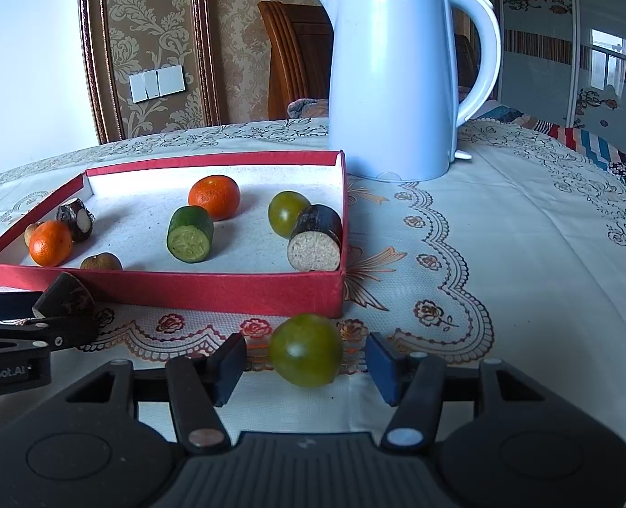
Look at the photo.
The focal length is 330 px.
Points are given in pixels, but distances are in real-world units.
| pixel (209,145) distance from pixel (425,231) | 372 mm |
| camera distance difference pixel (410,124) vs pixel (425,231) | 65 mm |
| range to pixel (520,15) | 2213 mm |
| camera-to-pixel (211,248) distance | 245 mm |
